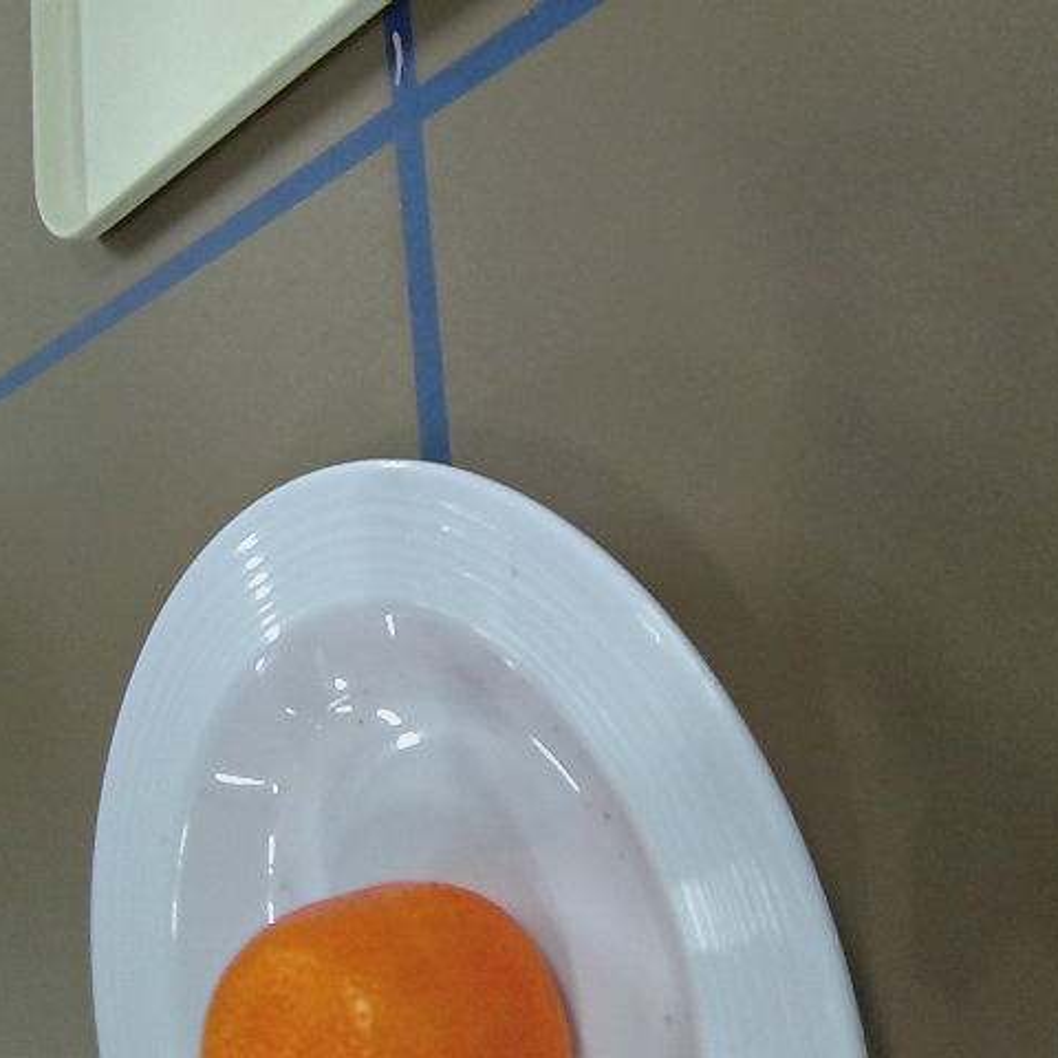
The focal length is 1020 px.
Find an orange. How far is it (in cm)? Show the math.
Location: (397, 968)
Edge pixels: (225, 969), (549, 969)
Apparent size = 549 - 225 = 324 px
True size ≈ 6.4 cm
Depth = focal length × true size / apparent size = 1020 × 6.4 / 324 = 20.1 cm
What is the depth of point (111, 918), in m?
0.278
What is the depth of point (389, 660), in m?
0.235
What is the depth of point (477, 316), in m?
0.248
